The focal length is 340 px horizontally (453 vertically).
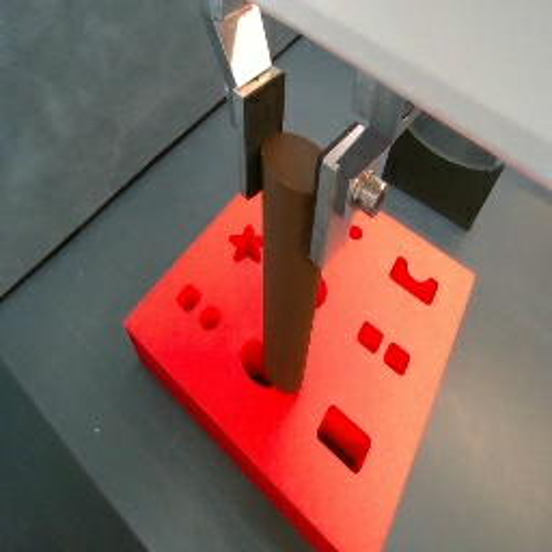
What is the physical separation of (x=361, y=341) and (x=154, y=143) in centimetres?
31.9

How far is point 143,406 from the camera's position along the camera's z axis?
0.973 feet

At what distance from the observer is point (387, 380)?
10.44 inches

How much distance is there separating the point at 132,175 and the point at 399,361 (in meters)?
0.344

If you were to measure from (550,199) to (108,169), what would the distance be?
0.568 meters

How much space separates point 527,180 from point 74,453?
0.588 metres

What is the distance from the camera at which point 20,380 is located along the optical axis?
0.303 metres

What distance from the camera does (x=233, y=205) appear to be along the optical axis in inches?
13.59

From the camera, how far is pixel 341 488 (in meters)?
0.228

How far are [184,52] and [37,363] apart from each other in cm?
34.5

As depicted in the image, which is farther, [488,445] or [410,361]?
[488,445]

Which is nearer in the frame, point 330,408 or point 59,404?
point 330,408

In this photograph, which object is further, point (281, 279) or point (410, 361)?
point (410, 361)

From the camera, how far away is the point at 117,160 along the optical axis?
16.03 inches

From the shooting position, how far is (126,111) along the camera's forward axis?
16.29 inches

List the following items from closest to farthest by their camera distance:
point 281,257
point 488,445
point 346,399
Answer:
point 281,257 → point 346,399 → point 488,445

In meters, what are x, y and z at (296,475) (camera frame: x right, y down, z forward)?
(0.018, 0.101, 0.231)

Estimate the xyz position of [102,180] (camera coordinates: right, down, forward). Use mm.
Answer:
(-197, -87, 396)

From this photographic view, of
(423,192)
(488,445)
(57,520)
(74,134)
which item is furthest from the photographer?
(423,192)

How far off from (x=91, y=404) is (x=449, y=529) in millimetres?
307

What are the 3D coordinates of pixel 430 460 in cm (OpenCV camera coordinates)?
(13.7, 11.7, 28.6)

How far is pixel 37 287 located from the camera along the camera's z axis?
349 mm

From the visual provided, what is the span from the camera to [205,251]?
31.7cm
